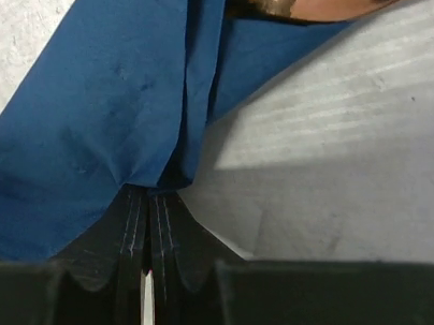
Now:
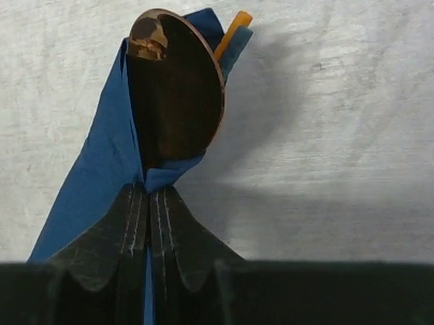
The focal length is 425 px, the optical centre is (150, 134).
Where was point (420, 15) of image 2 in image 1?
out of view
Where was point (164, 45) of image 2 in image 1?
out of view
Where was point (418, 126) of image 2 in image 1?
out of view
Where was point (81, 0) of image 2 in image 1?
out of view
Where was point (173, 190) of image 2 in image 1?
on the gripper
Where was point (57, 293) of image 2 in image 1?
on the gripper
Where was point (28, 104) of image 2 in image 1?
out of view
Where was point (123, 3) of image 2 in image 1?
out of view
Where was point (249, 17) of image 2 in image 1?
out of view
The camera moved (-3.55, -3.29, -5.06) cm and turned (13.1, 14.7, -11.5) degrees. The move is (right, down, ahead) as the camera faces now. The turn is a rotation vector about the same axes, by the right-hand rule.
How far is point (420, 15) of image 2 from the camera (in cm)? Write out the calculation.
Match in image 1: out of view, so can't triangulate
Depth ≈ 13.0 cm
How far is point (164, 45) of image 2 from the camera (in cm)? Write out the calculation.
Match in image 1: out of view, so can't triangulate
Depth ≈ 12.6 cm
